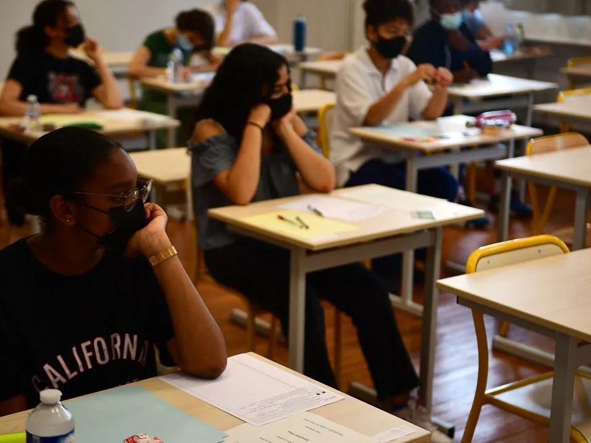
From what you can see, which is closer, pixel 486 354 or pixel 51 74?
pixel 486 354

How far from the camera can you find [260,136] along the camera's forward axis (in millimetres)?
3122

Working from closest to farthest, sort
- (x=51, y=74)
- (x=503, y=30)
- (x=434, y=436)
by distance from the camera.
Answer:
1. (x=434, y=436)
2. (x=51, y=74)
3. (x=503, y=30)

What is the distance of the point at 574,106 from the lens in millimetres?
5020

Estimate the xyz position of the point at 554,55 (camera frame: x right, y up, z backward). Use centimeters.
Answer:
(222, 142, -771)

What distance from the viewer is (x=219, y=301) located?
417 cm

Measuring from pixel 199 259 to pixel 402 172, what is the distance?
131cm

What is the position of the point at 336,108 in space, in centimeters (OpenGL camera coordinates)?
(20, 55, -438)

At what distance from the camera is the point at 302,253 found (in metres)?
2.72

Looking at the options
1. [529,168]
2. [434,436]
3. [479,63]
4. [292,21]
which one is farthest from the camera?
[292,21]

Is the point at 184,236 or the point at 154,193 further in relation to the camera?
the point at 184,236

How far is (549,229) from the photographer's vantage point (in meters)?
5.36

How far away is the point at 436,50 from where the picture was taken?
5.37 meters

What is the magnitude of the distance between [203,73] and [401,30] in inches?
86.0

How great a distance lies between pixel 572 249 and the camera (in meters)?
3.54

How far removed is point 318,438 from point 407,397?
1467 mm

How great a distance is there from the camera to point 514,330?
3910 millimetres

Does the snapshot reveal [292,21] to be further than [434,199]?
Yes

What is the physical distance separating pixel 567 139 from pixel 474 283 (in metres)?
1.97

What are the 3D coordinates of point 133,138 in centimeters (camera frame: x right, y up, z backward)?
(-83, 43, -462)

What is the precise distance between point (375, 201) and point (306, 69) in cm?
375

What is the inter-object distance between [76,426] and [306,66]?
18.0ft

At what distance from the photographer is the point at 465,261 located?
4685 mm
